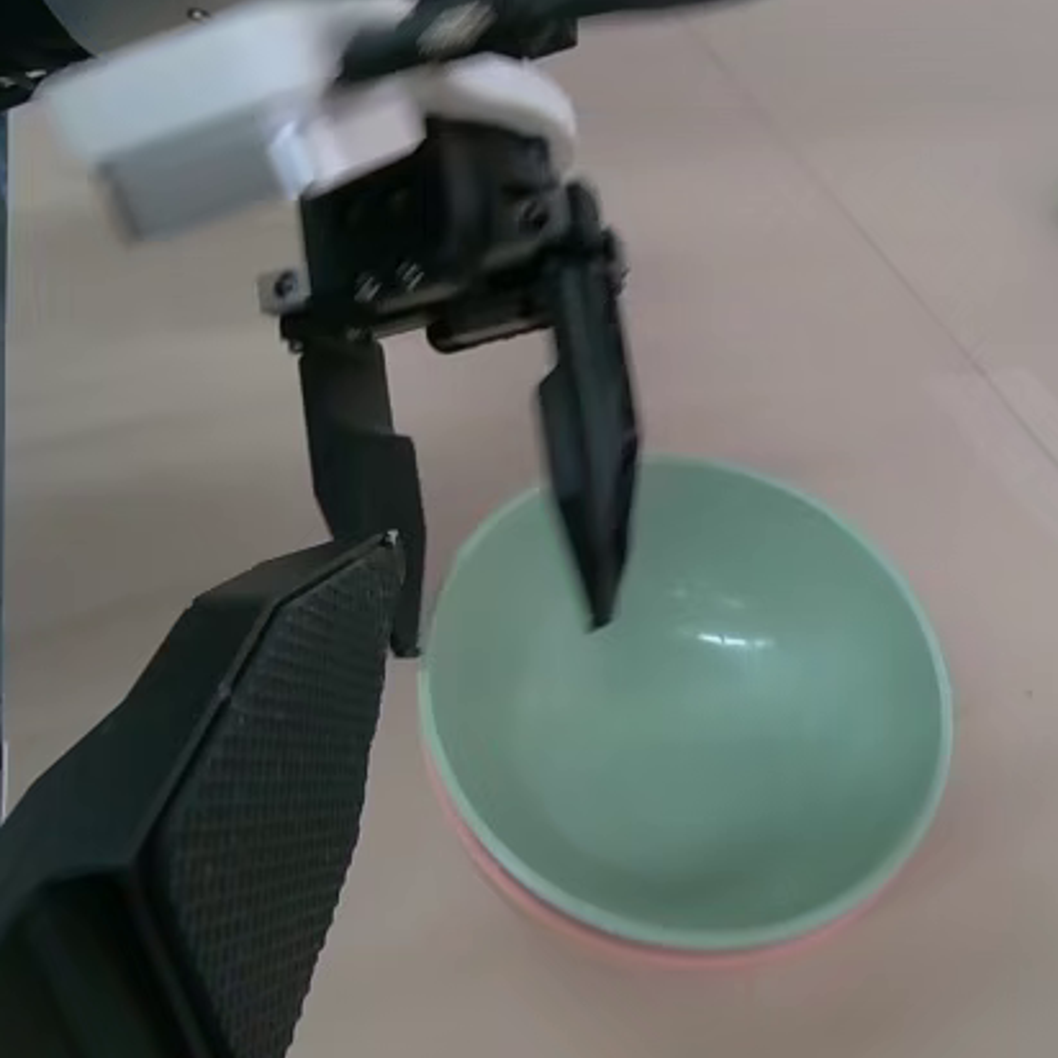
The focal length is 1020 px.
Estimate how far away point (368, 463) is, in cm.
24.3
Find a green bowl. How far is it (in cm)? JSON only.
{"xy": [704, 774], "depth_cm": 29.2}
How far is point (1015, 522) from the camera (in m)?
0.40
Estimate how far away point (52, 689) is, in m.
0.29
